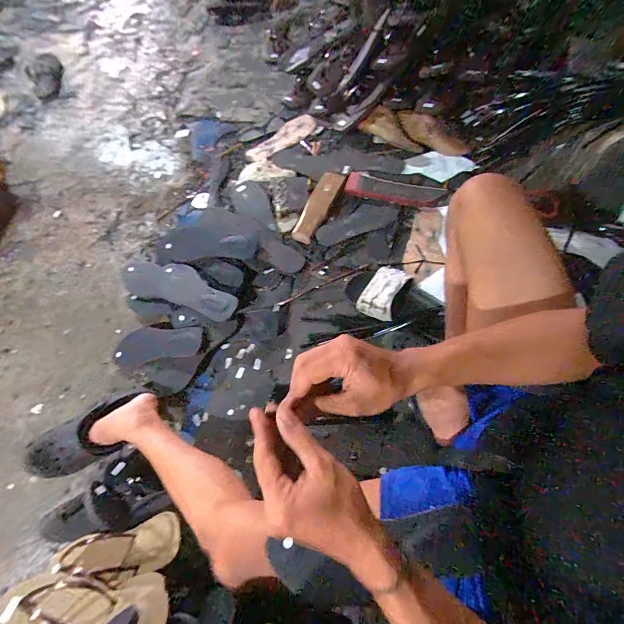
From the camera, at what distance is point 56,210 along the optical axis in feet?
3.311

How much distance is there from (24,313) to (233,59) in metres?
0.998

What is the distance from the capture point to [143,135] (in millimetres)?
1081

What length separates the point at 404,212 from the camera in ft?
2.635

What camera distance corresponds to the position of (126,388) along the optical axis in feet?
2.475

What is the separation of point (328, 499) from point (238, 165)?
92.5 centimetres

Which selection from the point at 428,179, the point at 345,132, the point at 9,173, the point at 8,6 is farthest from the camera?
the point at 8,6

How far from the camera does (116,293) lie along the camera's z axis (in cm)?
83.2

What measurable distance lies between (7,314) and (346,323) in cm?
87.0

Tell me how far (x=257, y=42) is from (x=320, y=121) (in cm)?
40.5

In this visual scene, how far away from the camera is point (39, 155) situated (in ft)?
3.631

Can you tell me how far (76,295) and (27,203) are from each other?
43.1cm

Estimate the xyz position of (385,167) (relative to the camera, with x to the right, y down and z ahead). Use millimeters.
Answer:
(202, -397, 919)

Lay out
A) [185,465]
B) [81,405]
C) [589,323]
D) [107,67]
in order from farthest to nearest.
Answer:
[107,67] → [81,405] → [185,465] → [589,323]

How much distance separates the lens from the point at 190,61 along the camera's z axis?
3.877ft

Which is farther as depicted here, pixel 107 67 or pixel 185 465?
pixel 107 67

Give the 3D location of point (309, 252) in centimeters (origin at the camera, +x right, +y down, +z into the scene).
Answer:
(-0.5, -14.2, 80.2)

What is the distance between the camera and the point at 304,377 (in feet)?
1.035

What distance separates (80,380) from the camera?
2.566 feet

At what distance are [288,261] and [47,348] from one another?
0.629 metres

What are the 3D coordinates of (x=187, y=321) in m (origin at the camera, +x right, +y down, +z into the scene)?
(-0.283, 0.021, 0.764)

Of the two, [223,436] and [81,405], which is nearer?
[223,436]

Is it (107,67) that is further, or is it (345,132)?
(107,67)
